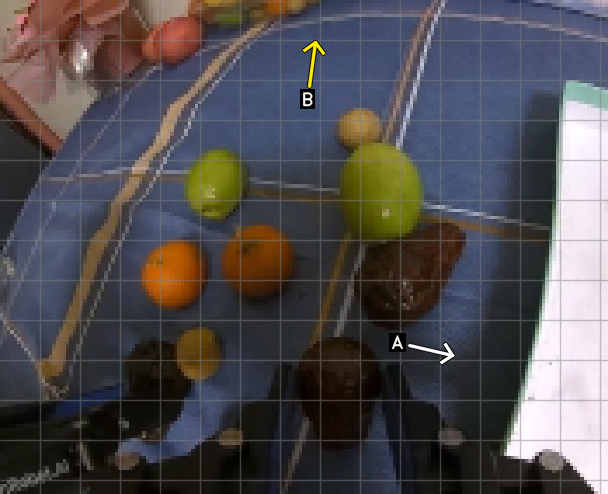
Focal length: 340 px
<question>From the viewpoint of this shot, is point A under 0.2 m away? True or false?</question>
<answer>True</answer>
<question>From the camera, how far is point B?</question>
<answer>0.291 m</answer>
